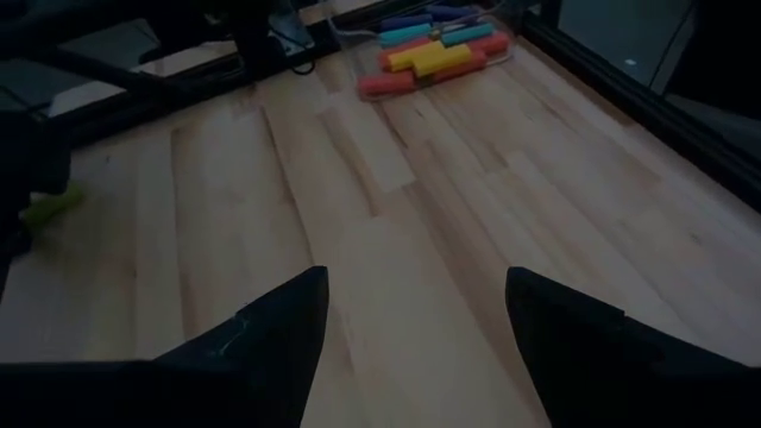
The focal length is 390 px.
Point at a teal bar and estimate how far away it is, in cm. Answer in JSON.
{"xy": [395, 37], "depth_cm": 55.4}
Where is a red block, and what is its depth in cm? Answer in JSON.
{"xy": [387, 83], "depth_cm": 52.0}
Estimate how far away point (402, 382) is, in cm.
30.8
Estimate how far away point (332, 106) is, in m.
0.53
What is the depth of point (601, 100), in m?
0.46
